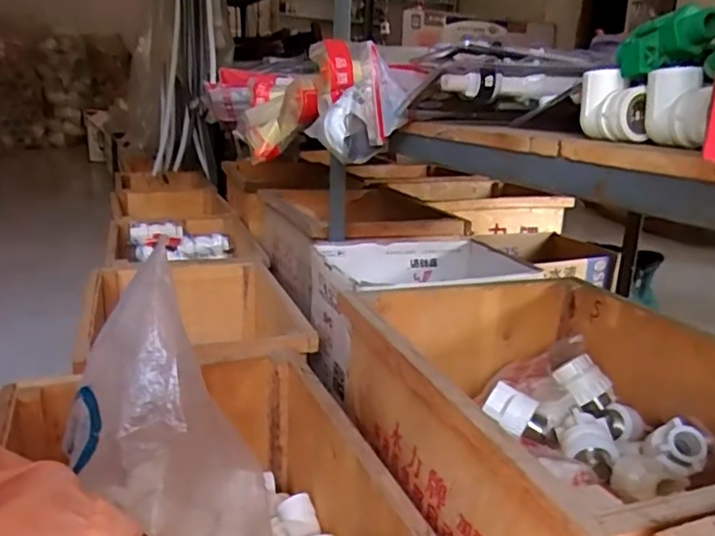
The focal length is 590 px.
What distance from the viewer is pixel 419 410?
53.1cm

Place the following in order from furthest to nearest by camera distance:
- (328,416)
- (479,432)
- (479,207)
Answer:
(479,207)
(328,416)
(479,432)

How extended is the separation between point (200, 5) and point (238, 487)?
5.371 ft

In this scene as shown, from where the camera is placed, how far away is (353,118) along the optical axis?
2.494 ft

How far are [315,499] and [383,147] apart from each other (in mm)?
440

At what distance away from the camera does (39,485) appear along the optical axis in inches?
10.73

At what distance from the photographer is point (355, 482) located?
581mm

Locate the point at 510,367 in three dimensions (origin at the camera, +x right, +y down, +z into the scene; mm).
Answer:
(192, 125, 747)

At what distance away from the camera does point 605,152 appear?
0.433m

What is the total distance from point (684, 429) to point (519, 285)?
10.87 inches

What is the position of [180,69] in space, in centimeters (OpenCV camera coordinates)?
(-62.8, -70.3, 209.7)

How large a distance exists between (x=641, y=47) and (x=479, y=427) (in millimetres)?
300

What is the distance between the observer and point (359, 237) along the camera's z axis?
1.017 metres

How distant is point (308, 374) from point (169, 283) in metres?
0.233

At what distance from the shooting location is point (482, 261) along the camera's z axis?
1043 millimetres

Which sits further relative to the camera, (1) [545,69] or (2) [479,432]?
(1) [545,69]

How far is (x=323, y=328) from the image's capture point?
912mm

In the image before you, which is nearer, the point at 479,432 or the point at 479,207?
the point at 479,432

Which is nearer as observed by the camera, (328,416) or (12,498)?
(12,498)

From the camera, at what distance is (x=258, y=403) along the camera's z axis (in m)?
0.804

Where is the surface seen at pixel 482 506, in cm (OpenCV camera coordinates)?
(9.4, 17.9, 44.7)

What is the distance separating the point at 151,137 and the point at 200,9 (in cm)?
95.2

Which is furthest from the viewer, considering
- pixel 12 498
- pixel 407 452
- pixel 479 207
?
pixel 479 207
